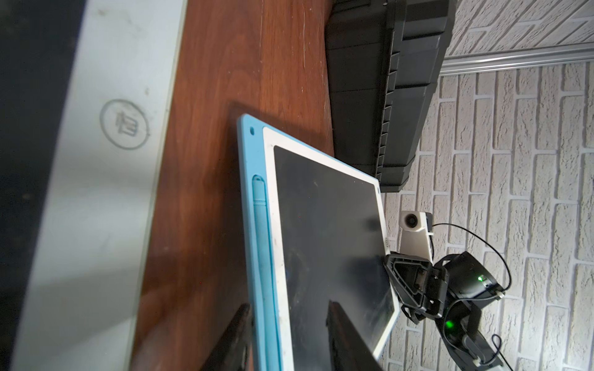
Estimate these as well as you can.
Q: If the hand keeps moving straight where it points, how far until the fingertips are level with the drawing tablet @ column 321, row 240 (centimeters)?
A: Close to 6.4 cm.
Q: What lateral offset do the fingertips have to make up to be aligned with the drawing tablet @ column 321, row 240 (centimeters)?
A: Maybe 2.3 cm to the right.
